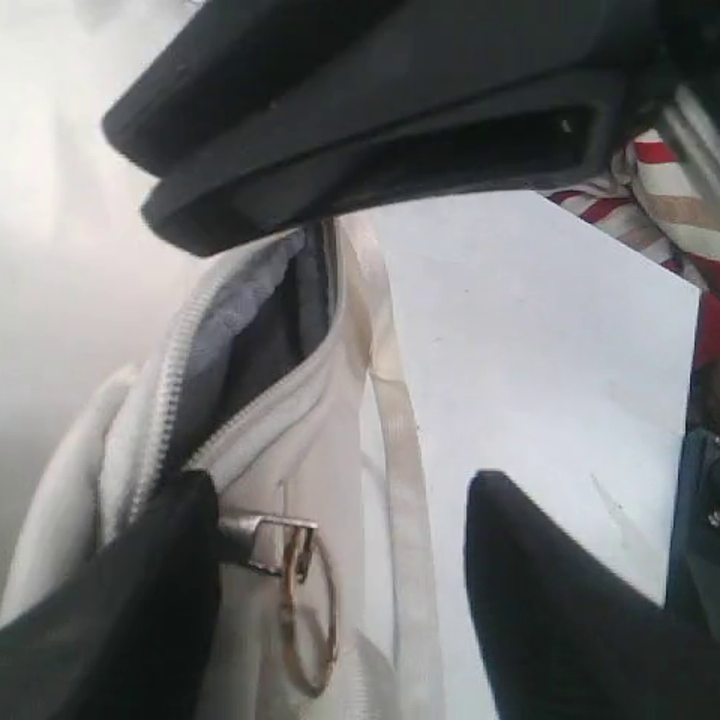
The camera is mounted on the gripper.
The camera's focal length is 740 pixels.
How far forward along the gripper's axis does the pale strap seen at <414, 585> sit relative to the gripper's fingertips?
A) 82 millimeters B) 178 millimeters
B
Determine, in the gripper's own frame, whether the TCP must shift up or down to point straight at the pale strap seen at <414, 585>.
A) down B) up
A
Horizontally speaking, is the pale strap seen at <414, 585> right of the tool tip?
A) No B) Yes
B
